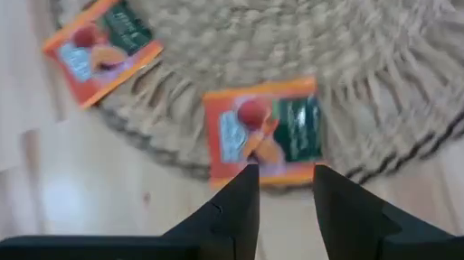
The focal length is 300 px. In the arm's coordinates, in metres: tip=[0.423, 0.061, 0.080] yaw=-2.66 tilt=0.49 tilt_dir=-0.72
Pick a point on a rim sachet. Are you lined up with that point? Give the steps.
Rim sachet: at (262, 136)
Where the gripper would land: (299, 165)
Gap right in the picture ≈ -0.023 m
Gap up in the picture ≈ 0.018 m
Picture right, in the arm's axes = (cos(yaw), sin(yaw)) = (cos(-2.66), sin(-2.66)) = (-0.886, -0.463)
Picture up, in the arm's axes = (-sin(yaw), cos(yaw)) = (0.463, -0.886)
Move = gap right × picture right + gap up × picture up = -0.023 × (-0.886, -0.463) + 0.018 × (0.463, -0.886) = (0.029, -0.005) m
Target = tip + move = (0.423, 0.061) + (0.029, -0.005) = (0.452, 0.056) m
Length of the move = √(0.029² + (-0.005)²) = 0.029 m
Lined up (within 0.02 m)? 0.029 ≥ 0.02, so no
